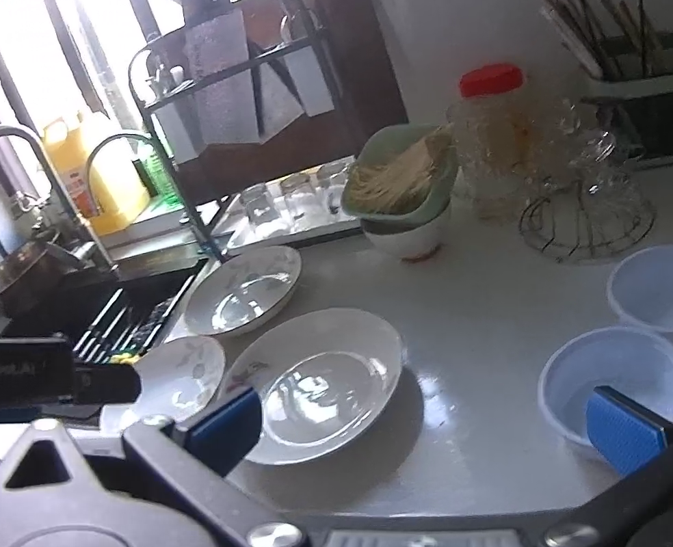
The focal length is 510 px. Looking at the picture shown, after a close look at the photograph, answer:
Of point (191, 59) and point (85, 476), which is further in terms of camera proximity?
point (191, 59)

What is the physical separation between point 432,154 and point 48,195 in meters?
1.099

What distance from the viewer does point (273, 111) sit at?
2.225 ft

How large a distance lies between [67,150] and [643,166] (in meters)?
1.110

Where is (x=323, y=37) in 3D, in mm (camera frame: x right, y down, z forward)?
(-26, -297, 596)

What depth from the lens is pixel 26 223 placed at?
125.4 centimetres

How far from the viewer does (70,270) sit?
115.5cm

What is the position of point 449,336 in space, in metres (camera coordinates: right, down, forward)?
(0.116, 0.066, 0.514)

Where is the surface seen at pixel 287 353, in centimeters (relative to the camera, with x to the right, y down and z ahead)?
(-5.6, 8.8, 56.3)

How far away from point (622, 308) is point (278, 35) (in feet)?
1.758

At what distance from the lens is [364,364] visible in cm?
50.8

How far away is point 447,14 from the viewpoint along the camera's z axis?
0.661 m

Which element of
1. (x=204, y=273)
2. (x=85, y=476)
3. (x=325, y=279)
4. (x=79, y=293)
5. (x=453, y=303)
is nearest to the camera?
(x=85, y=476)

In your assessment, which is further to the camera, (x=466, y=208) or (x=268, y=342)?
(x=466, y=208)

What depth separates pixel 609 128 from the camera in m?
0.546

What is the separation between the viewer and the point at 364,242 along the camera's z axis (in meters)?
0.733

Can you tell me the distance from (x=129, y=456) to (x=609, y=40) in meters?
0.694

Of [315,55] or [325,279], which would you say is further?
[325,279]

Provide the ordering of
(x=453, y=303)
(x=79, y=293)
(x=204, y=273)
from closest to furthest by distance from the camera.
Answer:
(x=453, y=303) → (x=204, y=273) → (x=79, y=293)

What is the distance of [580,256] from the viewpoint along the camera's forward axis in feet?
1.727

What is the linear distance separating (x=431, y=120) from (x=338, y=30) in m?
0.207

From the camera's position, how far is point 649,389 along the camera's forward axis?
35.1cm

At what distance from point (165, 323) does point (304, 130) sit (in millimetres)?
373
